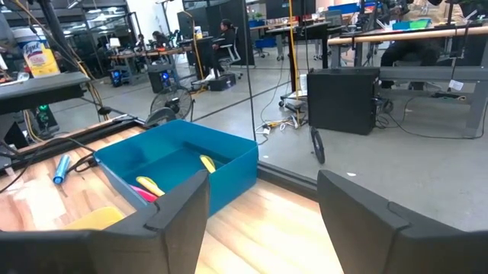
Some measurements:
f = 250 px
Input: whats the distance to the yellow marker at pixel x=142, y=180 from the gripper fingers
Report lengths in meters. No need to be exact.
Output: 0.37 meters
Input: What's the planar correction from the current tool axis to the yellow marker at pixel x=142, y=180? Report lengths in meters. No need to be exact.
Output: left: 0.18 meters / down: 0.16 meters
